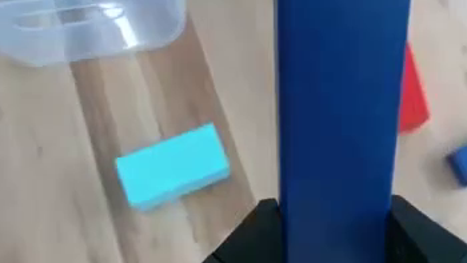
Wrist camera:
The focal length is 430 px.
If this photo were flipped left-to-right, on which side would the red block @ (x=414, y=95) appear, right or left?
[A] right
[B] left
B
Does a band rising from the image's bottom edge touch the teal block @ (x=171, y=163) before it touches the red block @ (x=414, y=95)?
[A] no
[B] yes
B
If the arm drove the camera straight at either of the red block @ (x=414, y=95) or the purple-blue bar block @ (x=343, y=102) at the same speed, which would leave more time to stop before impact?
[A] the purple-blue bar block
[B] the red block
B
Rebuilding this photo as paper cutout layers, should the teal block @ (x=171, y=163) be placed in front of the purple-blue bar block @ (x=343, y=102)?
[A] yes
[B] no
B
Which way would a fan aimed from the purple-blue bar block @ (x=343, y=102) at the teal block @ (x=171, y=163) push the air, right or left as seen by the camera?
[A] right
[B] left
B
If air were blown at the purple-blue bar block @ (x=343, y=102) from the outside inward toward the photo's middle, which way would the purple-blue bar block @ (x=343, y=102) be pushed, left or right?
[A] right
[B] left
B
